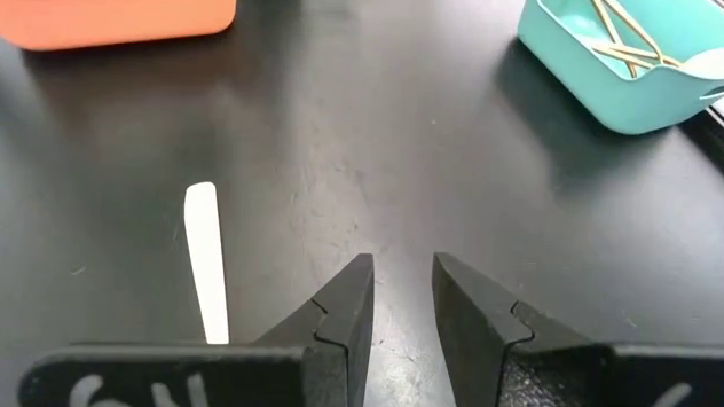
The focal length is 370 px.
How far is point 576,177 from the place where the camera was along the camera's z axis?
0.32m

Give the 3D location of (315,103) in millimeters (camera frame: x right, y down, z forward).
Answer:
(-40, -86, 322)

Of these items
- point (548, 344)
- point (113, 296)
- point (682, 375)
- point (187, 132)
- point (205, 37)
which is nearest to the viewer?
point (682, 375)

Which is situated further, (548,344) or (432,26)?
(432,26)

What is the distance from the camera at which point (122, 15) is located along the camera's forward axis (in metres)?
0.29

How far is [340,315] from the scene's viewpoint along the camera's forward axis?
0.221 feet

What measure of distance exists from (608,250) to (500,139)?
125 mm

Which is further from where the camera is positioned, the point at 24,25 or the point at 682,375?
the point at 24,25

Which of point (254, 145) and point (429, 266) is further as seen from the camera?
point (254, 145)

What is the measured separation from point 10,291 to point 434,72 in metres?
0.36

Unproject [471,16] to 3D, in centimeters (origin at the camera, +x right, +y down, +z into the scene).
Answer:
(12.9, -21.9, 43.3)

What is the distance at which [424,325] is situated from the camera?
0.23m

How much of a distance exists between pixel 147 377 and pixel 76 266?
240 mm

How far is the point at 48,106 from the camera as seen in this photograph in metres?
0.28

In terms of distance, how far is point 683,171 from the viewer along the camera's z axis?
0.34m

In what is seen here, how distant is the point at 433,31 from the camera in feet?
1.33

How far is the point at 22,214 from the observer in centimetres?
23.5

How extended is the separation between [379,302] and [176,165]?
0.17 m

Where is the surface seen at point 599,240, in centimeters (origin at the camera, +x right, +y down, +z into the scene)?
(18.7, 2.9, 28.6)

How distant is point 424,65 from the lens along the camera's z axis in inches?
14.60

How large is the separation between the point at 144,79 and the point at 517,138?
0.33 metres

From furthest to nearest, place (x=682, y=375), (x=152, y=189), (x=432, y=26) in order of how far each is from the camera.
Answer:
(x=432, y=26) → (x=152, y=189) → (x=682, y=375)

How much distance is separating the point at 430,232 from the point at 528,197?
0.311ft
